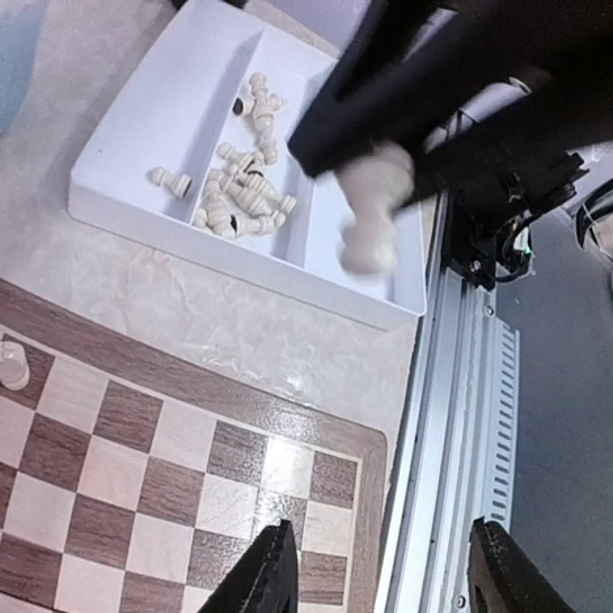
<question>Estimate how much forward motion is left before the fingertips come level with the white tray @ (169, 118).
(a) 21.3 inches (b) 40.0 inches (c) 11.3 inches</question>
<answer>c</answer>
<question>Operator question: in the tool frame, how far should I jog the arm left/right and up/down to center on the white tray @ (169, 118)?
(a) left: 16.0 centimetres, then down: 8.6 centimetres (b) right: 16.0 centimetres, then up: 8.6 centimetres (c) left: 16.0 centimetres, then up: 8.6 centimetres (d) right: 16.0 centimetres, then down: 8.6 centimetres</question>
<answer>c</answer>
